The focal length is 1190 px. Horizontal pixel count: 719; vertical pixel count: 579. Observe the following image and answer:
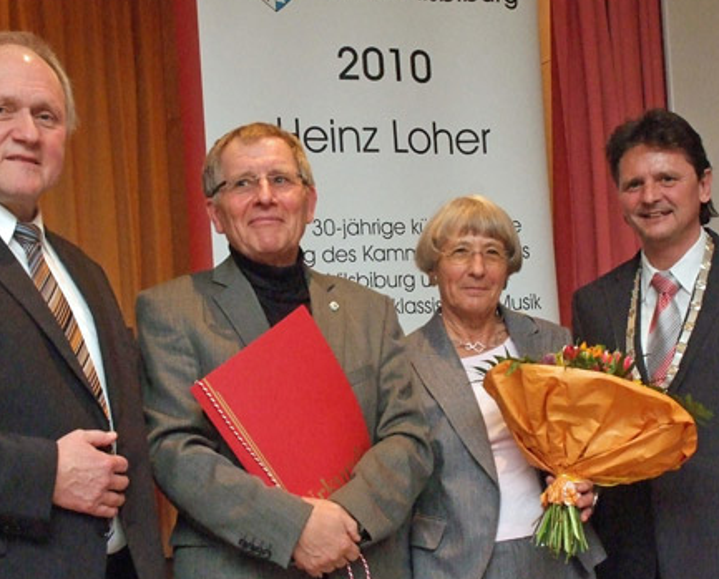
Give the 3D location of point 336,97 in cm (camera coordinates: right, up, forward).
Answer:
(-7, 60, 377)

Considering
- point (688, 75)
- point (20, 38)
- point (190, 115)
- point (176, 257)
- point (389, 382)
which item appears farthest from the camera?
point (176, 257)

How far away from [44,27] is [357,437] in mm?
5299

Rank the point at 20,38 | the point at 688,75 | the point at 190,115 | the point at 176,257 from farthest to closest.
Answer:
1. the point at 176,257
2. the point at 688,75
3. the point at 190,115
4. the point at 20,38

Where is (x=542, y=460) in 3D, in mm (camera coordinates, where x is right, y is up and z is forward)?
(367, -344, 2396)

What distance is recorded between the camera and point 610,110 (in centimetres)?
446

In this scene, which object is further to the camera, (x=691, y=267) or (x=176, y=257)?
(x=176, y=257)

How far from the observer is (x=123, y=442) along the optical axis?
1.95 m

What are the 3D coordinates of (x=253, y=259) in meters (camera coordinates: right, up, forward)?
(-0.21, 0.06, 2.32)

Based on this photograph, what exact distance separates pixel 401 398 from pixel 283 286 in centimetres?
32

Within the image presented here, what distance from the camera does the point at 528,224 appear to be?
4.04m

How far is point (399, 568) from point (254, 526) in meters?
0.40

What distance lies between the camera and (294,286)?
2.35 meters

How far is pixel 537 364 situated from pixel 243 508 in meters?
0.67

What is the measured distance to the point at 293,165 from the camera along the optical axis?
2308 mm

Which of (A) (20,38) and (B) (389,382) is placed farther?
(B) (389,382)

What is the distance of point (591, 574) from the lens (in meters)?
2.54

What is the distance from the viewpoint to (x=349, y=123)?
3.78 m

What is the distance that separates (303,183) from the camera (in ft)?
7.63

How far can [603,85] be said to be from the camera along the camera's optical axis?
14.6ft

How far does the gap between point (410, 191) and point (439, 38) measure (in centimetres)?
53

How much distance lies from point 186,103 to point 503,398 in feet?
5.52

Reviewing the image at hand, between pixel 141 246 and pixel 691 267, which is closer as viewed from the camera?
pixel 691 267
